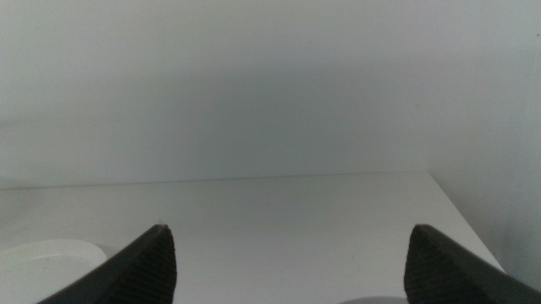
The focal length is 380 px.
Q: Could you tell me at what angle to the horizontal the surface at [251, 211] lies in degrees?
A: About 0°.
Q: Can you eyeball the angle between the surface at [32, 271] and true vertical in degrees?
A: About 88°.
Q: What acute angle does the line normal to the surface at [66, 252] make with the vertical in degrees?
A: About 21°.
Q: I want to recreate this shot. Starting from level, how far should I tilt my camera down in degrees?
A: About 21°.
